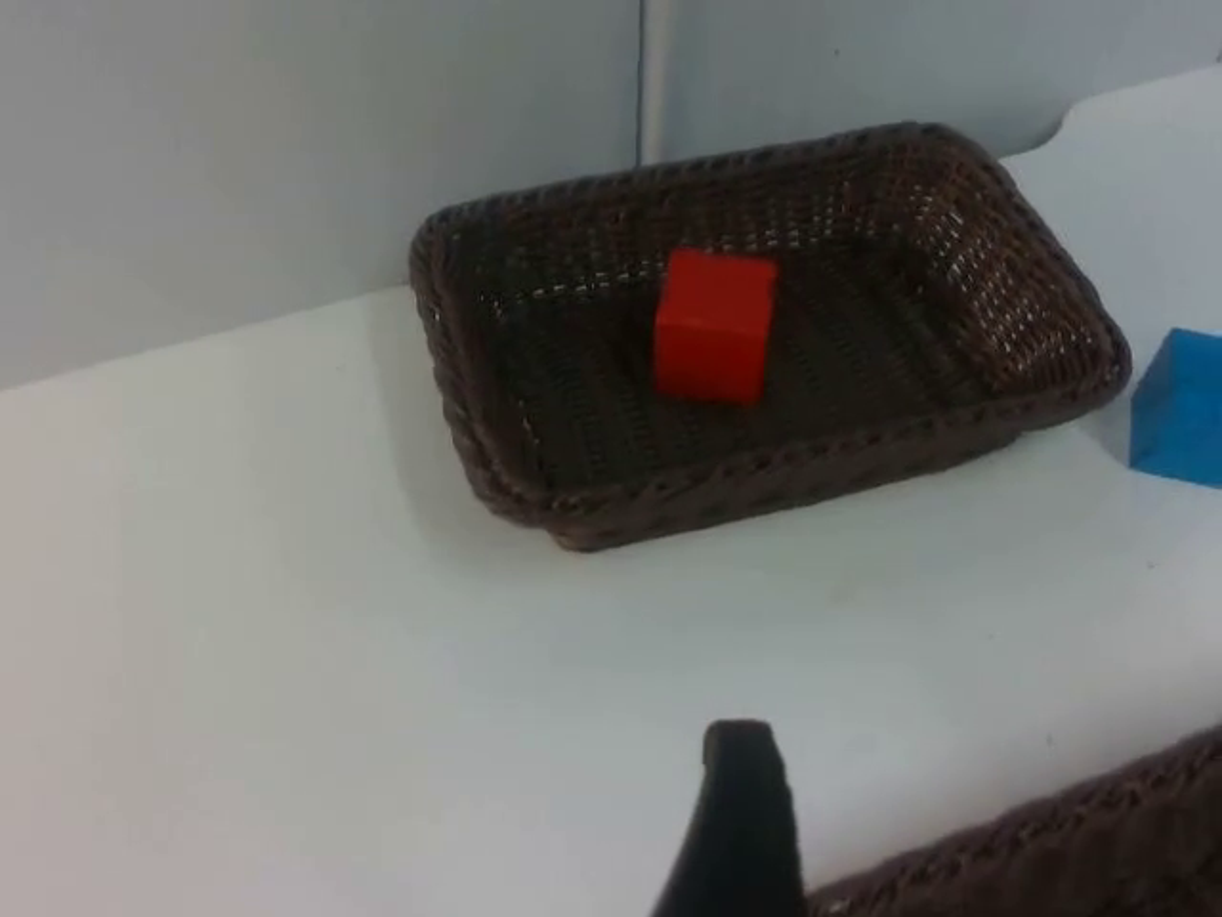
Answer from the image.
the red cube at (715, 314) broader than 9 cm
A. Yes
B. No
B.
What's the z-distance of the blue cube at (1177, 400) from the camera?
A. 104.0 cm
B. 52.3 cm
B.
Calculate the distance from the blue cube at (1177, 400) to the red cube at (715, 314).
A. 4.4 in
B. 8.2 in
B.
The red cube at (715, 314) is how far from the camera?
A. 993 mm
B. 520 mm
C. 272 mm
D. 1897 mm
B.
